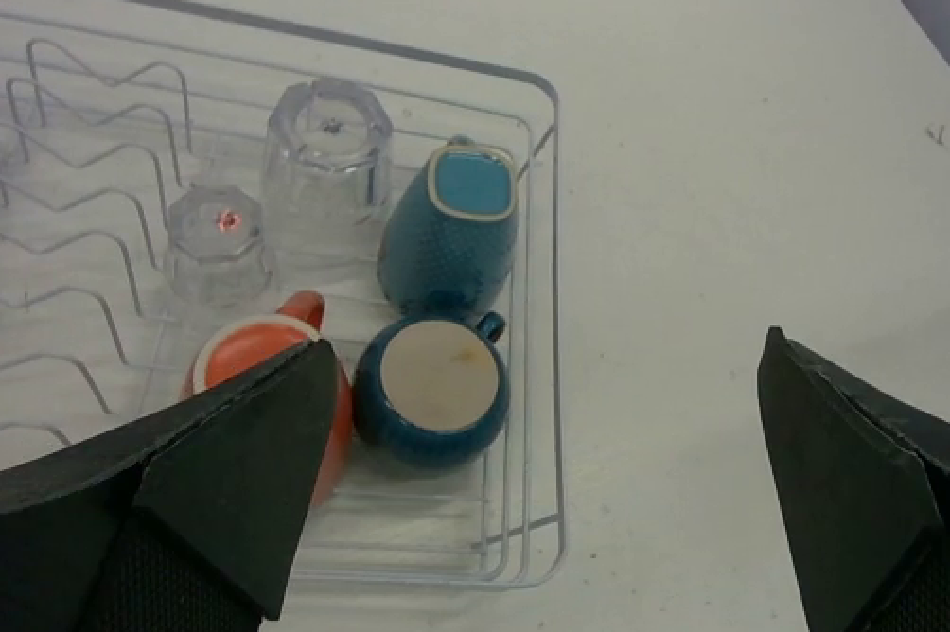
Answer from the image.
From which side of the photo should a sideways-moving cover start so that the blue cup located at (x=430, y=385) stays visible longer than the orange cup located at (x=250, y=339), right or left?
left

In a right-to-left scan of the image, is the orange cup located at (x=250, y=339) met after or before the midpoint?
after

